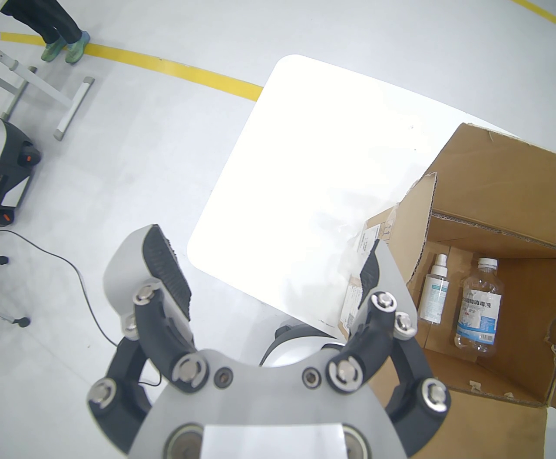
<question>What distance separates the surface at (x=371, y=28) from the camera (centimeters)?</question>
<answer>114.3 centimeters</answer>
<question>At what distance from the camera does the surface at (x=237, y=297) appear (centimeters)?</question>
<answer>103.6 centimeters</answer>
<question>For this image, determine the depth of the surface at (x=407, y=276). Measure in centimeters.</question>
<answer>19.5 centimeters</answer>
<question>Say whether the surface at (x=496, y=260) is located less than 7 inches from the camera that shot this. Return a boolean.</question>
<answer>False</answer>
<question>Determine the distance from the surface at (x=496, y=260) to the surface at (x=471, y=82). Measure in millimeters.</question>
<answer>1334 millimeters</answer>
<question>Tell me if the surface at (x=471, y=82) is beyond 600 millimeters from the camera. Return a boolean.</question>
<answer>True</answer>
